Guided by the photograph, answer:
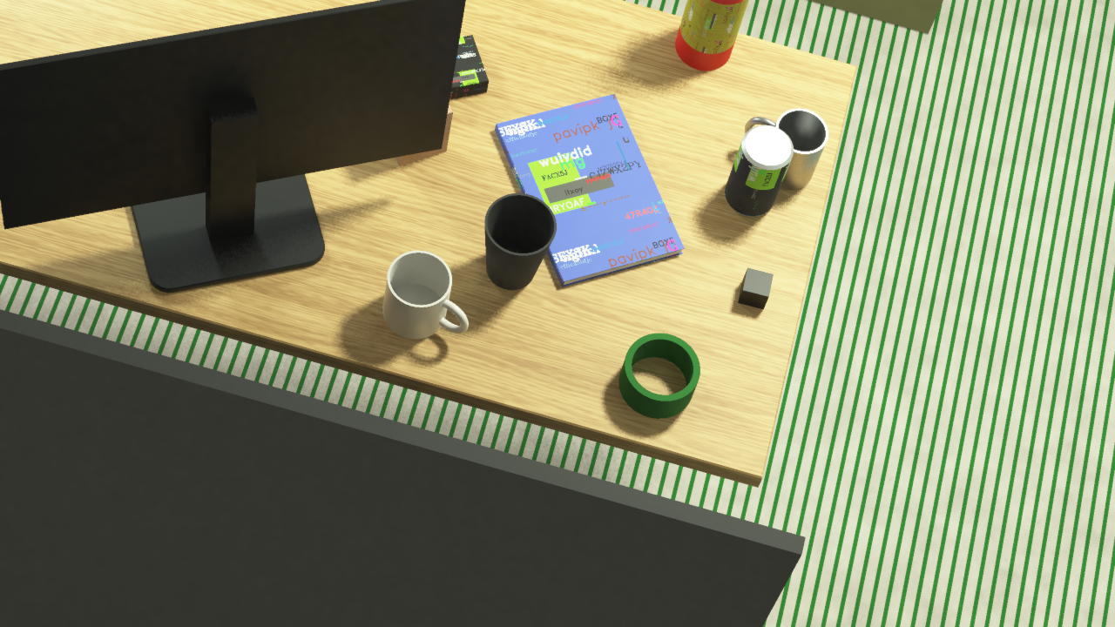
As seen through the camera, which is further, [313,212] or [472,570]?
[313,212]

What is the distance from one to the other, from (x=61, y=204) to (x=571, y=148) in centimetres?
66.0

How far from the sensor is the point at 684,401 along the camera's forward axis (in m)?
3.018

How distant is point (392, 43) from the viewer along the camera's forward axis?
2839 millimetres

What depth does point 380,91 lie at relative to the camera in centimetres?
292.1

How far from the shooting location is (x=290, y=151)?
298.1 centimetres

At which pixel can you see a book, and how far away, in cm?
(591, 188), 316.4 cm

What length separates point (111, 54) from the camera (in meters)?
2.696

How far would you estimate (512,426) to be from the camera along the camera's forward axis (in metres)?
4.024

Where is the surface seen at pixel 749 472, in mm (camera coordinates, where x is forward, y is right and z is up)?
(3017, 233, -193)

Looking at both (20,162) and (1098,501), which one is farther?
(1098,501)

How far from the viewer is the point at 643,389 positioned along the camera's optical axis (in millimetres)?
2998

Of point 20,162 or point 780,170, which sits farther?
point 780,170

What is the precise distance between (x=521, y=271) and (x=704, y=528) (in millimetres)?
646

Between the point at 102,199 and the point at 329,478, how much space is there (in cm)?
55.7

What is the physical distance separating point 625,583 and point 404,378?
1.654ft

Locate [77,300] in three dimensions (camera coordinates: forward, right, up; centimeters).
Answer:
(403.2, -77.7, 2.2)

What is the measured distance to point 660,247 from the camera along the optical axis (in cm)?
313.6
